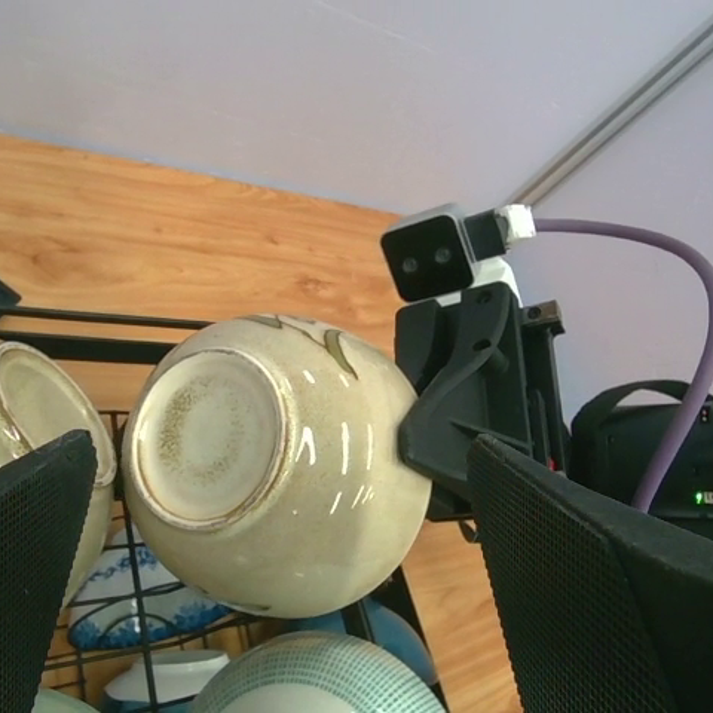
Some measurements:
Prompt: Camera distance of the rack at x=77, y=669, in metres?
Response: 0.420 metres

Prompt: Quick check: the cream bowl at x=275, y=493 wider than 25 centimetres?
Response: no

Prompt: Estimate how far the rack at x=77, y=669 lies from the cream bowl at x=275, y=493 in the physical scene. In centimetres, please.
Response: 31.1 centimetres

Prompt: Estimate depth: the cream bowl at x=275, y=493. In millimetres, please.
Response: 191 millimetres

